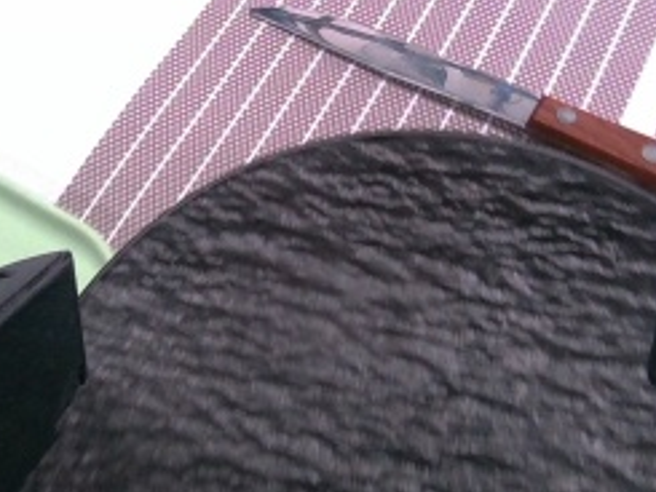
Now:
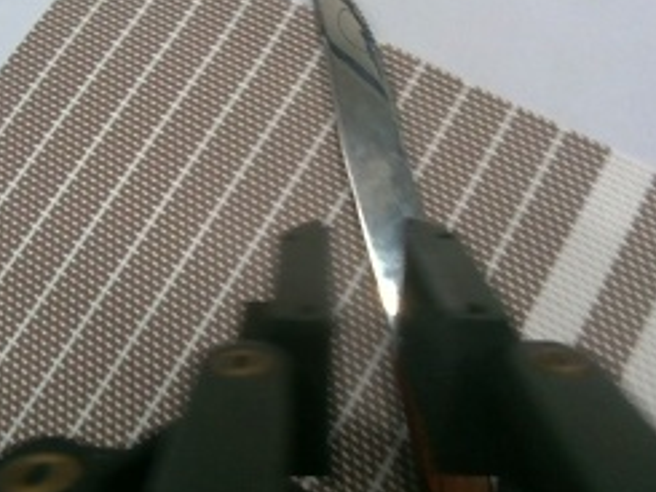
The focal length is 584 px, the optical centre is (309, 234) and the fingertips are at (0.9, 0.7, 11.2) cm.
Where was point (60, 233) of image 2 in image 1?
[292, 67]
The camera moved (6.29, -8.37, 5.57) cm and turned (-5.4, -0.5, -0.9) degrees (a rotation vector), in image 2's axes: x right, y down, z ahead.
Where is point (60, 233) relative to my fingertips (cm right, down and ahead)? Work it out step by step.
In image 1: (292, 67)
Lens distortion: small
Without the rotation = (292, 67) rotated by (5.4, 0.5, 0.9) degrees = (300, 5)
Parallax in x = 300 − 60 = 240 px
Pixels from centre = 300 − 309 = -9 px
Depth = (focal length × move right − pixels from centre × move ahead) ÷ parallax = (584 × 6.29 − (-9) × 5.57) ÷ 240 = (3673.36 − (-50.13)) ÷ 240 = 3723.49 ÷ 240 = 15.5 cm
Right of the camera = (x − centre x) × depth ÷ focal length = (60 − 309) × 15.5 ÷ 584 = -6.6 cm
Down from the camera = (y − centre y) × depth ÷ focal length = (233 − 234) × 15.5 ÷ 584 = 0.0 cm
From the fingertips = (right, down, depth) − fingertips = (-6.6, 0.0, 15.5) − (0.9, 0.7, 11.2) = (-7.5, -0.7, 4.3) cm
If I closed now, would that point be between the fingertips? no
